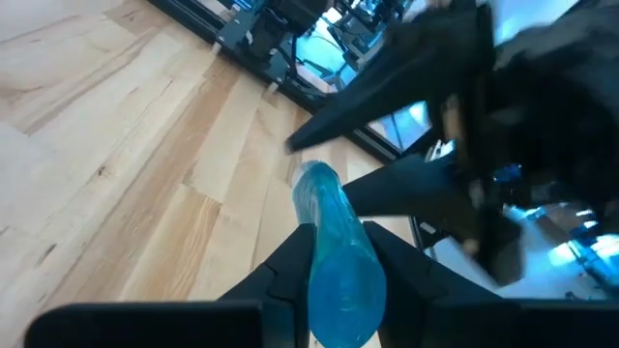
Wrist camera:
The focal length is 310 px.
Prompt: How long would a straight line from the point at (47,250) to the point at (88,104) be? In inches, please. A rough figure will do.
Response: 6 inches

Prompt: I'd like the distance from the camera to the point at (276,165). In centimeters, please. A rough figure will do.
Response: Maybe 41 centimeters.

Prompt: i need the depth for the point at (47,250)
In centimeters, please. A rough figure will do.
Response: About 20 centimeters.

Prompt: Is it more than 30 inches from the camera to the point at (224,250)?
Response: no

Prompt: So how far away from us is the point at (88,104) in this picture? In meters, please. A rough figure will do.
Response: The point at (88,104) sits about 0.29 meters away.

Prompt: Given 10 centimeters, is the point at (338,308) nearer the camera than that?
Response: yes

